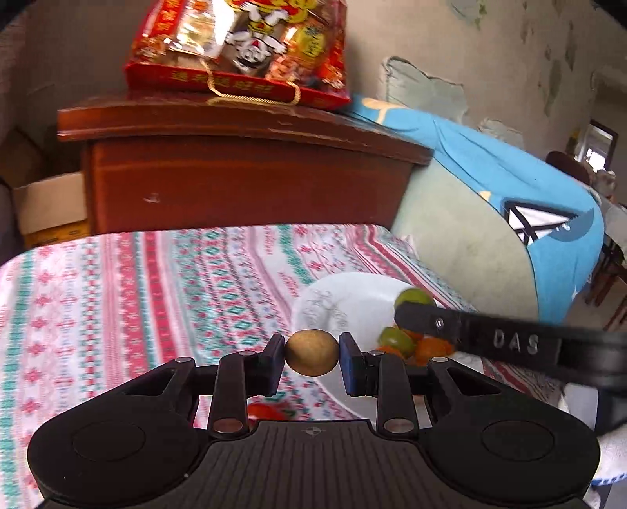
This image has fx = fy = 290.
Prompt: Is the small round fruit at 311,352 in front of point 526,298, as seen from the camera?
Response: yep

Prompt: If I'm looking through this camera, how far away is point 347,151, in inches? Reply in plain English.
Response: Point 347,151 sits 13.5 inches from the camera.

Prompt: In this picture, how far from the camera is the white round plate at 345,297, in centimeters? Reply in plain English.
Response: The white round plate at 345,297 lies at roughly 31.1 centimeters from the camera.

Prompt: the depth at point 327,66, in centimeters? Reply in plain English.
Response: Point 327,66 appears at a camera distance of 43.1 centimeters.

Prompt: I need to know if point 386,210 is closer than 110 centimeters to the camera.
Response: yep

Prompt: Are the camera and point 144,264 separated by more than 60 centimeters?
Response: nope

